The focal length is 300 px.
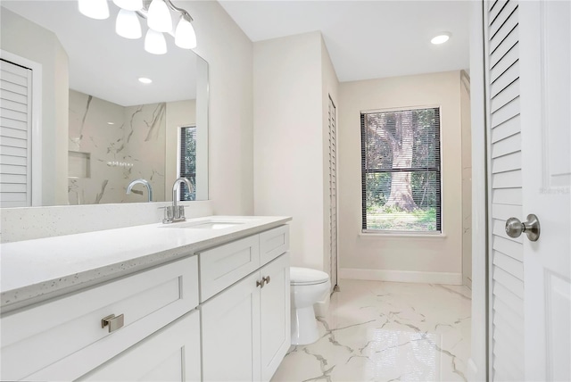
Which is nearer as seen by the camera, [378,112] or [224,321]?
[224,321]

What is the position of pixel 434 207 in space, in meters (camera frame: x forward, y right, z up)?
(3.43, 1.71, -0.19)

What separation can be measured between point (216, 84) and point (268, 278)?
1.42m

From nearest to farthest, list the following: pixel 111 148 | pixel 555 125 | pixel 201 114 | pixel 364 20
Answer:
pixel 555 125 < pixel 111 148 < pixel 201 114 < pixel 364 20

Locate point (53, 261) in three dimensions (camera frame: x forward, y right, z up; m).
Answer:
(0.67, -0.52, -0.16)

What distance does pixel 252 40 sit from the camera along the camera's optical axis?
267cm

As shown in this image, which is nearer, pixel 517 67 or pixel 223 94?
pixel 517 67

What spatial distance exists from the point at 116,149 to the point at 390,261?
3112 millimetres

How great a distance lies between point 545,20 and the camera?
70cm

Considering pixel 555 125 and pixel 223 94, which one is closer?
pixel 555 125

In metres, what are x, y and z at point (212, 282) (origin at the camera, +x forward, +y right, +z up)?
(1.01, -0.24, -0.31)

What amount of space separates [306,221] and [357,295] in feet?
3.51

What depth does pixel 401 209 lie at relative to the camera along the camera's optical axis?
139 inches

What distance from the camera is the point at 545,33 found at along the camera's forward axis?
0.70 m

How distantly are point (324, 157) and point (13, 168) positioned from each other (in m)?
2.01

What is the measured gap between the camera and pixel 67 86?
1144 mm

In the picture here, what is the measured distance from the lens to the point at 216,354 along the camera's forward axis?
100cm

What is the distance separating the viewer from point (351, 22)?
240 centimetres

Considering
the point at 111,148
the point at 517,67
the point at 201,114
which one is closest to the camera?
the point at 517,67

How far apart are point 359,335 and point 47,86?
225 cm

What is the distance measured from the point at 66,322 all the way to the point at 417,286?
134 inches

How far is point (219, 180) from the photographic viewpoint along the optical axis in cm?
215

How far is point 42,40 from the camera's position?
107cm
